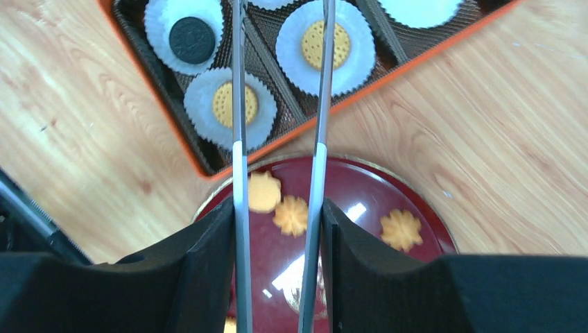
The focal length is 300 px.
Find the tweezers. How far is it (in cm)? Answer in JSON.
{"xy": [243, 277], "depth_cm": 12.6}
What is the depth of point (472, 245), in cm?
31.4
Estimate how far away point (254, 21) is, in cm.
29.7
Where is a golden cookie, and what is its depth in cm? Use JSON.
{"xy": [313, 35], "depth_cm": 29.2}
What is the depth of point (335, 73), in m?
0.293
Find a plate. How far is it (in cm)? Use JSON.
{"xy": [366, 190], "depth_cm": 31.4}
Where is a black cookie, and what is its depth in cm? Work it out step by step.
Location: (193, 41)
Edge pixels: (171, 30), (213, 50)
Apparent span = √((213 - 171)² + (50 - 30)²) = 47 px
Actual span ≈ 4.7 cm
Depth = focal length × actual span / apparent span = 300 × 4.7 / 47 = 30.0 cm
